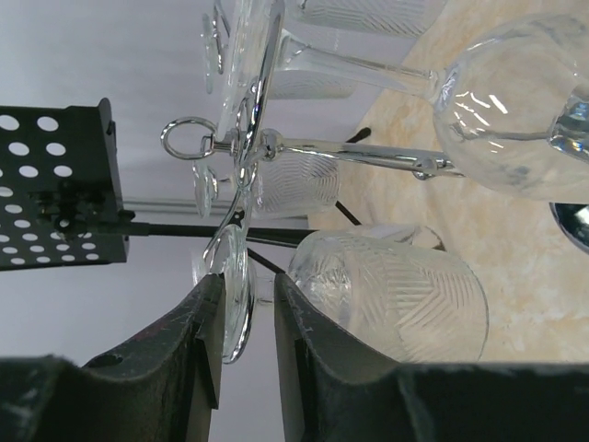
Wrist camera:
Estimate the real-world distance between point (x=323, y=118) and point (x=461, y=183). Report lengths in cm. Round it. Don't use digits.
Answer:
thirty-four centimetres
Is point (x=461, y=183) more distant from the camera than 31 centimetres?
Answer:
yes
Say the depth of point (x=571, y=244). Report lengths in cm. Round it. Don't use digits.
Answer:
thirty-nine centimetres
From the camera, how far is point (x=52, y=145) in cm? Round it. Don't use digits.
Answer:
forty-seven centimetres
Is point (x=323, y=118) less than 50 centimetres out from the lens?
Answer:
no
Given point (x=504, y=221) and point (x=266, y=197), return the one closer to the camera.
Answer:
point (x=266, y=197)
